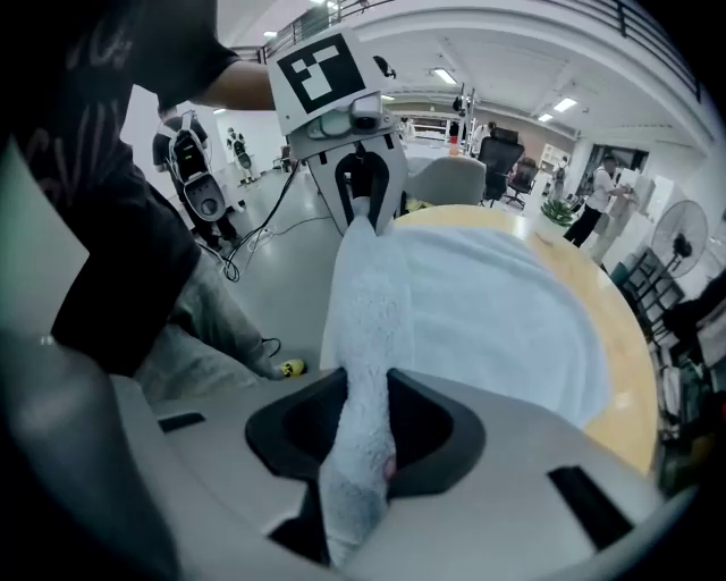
camera depth of point <328, 163>	151 mm.
camera depth of point <267, 157>	4153 mm.
camera depth of point <247, 281>	1352 mm.
point <372, 225> observed depth	188 mm.
depth of point <450, 218>	305 mm.
